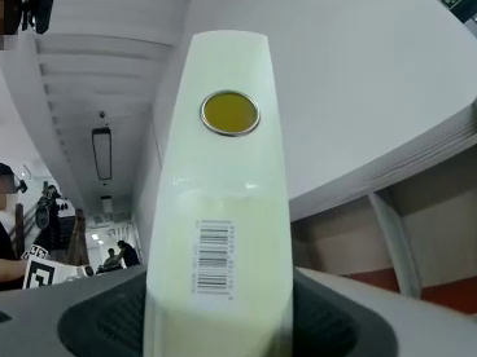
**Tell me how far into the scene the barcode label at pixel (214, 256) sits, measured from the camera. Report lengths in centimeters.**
The camera is 7.7 cm from the barcode label at pixel (214, 256).

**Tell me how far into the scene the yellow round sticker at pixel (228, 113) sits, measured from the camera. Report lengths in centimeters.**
The camera is 10.1 cm from the yellow round sticker at pixel (228, 113).

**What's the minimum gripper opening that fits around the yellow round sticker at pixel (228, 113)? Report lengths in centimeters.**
Probably around 3.2 cm.

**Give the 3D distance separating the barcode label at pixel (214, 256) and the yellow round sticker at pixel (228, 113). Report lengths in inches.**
Around 2.8 in.

